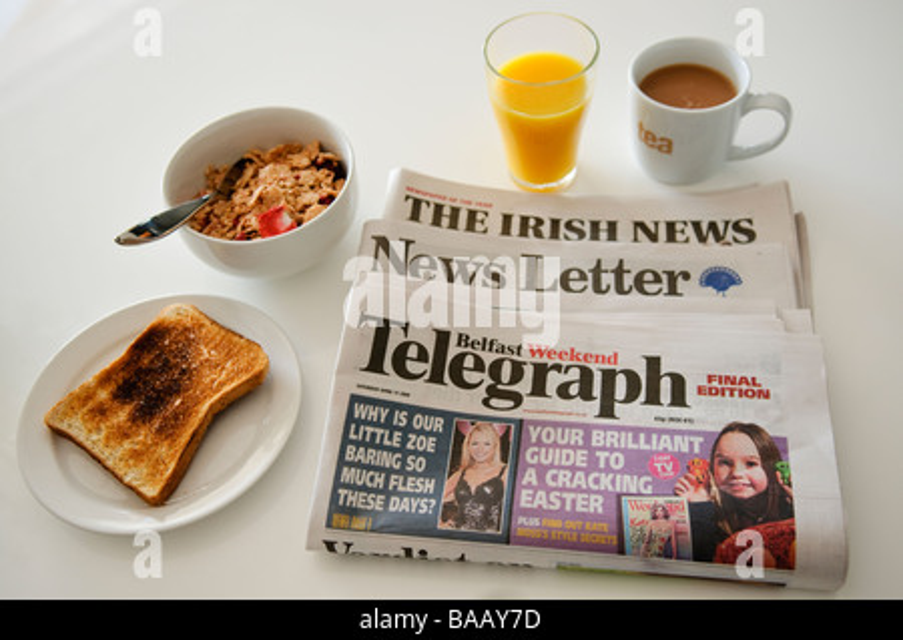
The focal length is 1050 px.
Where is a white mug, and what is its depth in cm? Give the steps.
Location: (695, 127)
Edges: (635, 143), (783, 97)
Apparent span = sqrt((783 - 635)^2 + (143 - 97)^2) = 155 px
True span: about 10.3 cm
Distance from the camera = focal length * true span / apparent span = 1050 * 10.3 / 155 = 69.8 cm
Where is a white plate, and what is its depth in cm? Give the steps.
Location: (215, 454)
Edges: (23, 474), (299, 378)
Apparent span = sqrt((299 - 23)^2 + (474 - 378)^2) = 292 px
True span: about 17.3 cm
Distance from the camera = focal length * true span / apparent span = 1050 * 17.3 / 292 = 62.2 cm
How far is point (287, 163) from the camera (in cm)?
71.1
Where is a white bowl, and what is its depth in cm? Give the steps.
Location: (227, 153)
Edges: (203, 129), (326, 255)
Apparent span = sqrt((326 - 203)^2 + (255 - 129)^2) = 176 px
True span: about 11.6 cm
Distance from the camera = focal length * true span / apparent span = 1050 * 11.6 / 176 = 69.2 cm
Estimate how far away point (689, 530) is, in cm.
57.4
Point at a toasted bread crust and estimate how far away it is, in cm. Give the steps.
Location: (159, 400)
Edges: (93, 456), (237, 334)
Apparent span = sqrt((237 - 93)^2 + (456 - 334)^2) = 189 px
True span: about 11.4 cm
Distance from the camera = focal length * true span / apparent span = 1050 * 11.4 / 189 = 63.3 cm
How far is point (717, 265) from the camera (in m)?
0.667
